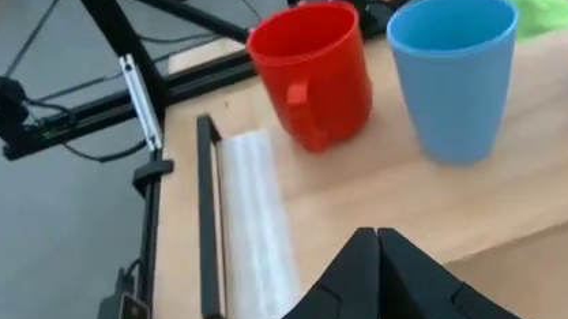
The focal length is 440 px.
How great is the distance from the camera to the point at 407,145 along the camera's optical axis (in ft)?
1.122

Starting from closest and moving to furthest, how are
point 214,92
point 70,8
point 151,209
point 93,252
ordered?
point 151,209
point 214,92
point 93,252
point 70,8

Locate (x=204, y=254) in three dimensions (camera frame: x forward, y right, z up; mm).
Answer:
(284, -49, -60)

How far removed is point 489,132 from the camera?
0.948 feet

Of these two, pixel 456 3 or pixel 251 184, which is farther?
pixel 251 184

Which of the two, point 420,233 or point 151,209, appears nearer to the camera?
point 420,233

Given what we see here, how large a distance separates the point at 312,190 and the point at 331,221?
0.037 metres

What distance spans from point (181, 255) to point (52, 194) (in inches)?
82.61

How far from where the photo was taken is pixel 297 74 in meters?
0.315

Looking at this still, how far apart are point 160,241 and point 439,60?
17.15 inches

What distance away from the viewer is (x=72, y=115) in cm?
83.2

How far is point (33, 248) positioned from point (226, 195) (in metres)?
2.062

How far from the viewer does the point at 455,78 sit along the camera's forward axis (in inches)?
9.71

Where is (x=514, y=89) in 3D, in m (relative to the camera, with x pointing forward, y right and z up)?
(0.348, 0.193, 0.059)

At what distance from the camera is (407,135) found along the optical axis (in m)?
0.350

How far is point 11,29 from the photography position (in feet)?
13.857

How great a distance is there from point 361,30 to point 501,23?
19.33 inches

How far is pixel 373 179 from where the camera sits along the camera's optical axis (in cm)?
32.7

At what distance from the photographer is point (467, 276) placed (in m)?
0.404

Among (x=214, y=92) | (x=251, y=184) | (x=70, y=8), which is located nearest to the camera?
(x=251, y=184)

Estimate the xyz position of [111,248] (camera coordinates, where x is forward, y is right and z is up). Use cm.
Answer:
(193.2, -71.6, -37.5)

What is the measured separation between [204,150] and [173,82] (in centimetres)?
48.2

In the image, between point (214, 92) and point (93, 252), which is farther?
point (93, 252)
